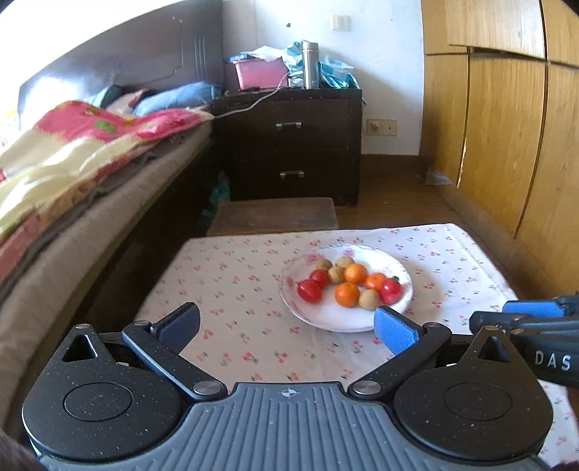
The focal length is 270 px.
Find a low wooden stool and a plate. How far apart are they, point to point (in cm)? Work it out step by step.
Low wooden stool: at (282, 215), depth ≈ 59.9 cm
Plate: at (326, 314), depth ≈ 34.8 cm
Offset in the image plane ≈ 17.1 cm
Depth offset = 59.9 - 34.8 = 25.1 cm
Straight-line distance = √(offset in the image plane² + depth offset²) = √(17.1² + 25.1²) = 30.4 cm
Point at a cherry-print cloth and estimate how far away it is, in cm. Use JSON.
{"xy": [250, 337], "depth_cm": 32.9}
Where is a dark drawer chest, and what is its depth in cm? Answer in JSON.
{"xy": [296, 144], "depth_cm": 98.1}
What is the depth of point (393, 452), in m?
0.038
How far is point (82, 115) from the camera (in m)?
0.582
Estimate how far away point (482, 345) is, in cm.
7.0
